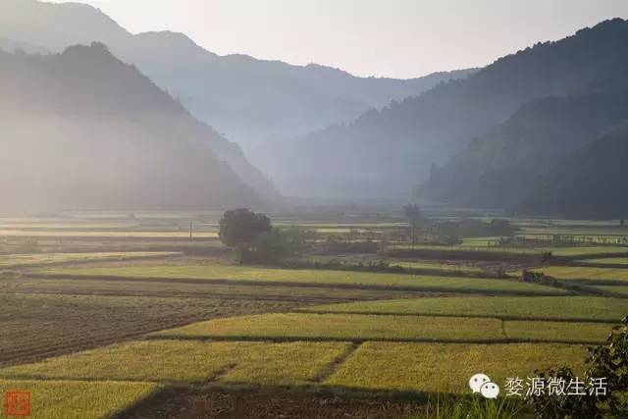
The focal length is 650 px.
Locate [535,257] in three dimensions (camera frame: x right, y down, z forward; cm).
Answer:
(2518, 547, 7381)

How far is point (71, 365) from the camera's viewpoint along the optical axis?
27250 mm

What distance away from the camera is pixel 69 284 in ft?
175

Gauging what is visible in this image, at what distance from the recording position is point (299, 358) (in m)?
28.7

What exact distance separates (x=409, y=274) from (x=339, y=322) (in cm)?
2577

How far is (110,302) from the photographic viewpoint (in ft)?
146

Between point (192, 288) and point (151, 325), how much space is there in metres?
15.3

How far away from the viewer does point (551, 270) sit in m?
64.1

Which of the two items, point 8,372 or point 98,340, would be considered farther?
point 98,340

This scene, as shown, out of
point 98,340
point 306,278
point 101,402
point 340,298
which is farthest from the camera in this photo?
point 306,278

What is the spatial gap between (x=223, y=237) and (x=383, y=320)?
43150mm

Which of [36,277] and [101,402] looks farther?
[36,277]

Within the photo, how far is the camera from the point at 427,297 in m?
48.6

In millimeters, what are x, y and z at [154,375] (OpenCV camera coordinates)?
(-6300, 6552, 25625)

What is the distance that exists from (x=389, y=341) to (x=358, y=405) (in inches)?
369

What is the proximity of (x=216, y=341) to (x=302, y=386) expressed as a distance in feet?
28.3

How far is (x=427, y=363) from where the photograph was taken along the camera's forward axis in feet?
91.0

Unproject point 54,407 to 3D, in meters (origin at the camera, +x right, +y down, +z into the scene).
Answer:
(-8.48, 6.48, 21.19)

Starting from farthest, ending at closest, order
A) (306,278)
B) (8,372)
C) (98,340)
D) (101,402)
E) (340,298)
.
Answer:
(306,278), (340,298), (98,340), (8,372), (101,402)

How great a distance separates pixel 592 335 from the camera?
3366cm

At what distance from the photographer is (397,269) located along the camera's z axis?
6488 cm

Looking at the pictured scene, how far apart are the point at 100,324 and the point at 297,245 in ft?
142

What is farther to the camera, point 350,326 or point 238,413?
point 350,326
